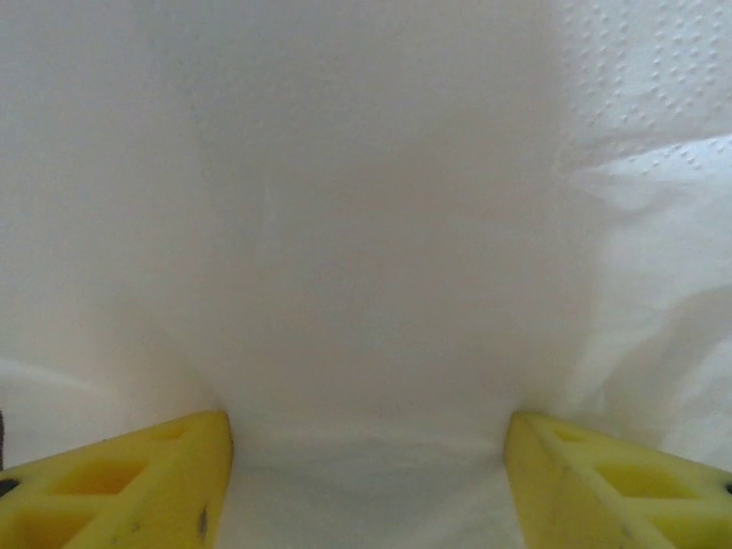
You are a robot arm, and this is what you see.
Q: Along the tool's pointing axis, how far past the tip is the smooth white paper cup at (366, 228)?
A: Approximately 0.008 meters.
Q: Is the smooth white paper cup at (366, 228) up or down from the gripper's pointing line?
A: Up.
